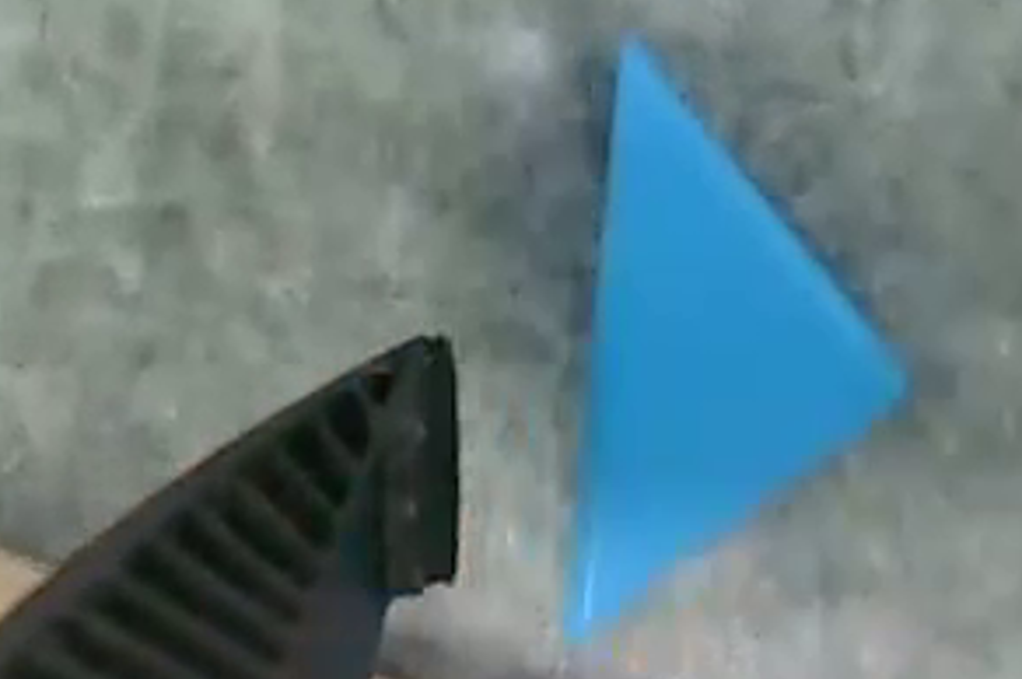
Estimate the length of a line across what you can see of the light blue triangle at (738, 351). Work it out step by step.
True span ≈ 2.5 cm
Endpoints: (591, 338), (904, 366)
Span in the image = sqrt((904 - 591)^2 + (366 - 338)^2) = 314 px
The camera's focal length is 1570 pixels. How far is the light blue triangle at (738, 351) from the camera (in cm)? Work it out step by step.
Distance from the camera = focal length * true span / span in the image = 1570 * 2.5 / 314 = 12.5 cm
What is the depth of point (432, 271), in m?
0.131
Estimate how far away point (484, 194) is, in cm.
13.0
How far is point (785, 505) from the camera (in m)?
0.132
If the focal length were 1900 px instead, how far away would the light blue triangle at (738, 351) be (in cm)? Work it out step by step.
Distance from the camera = focal length * true span / span in the image = 1900 * 2.5 / 314 = 15.1 cm
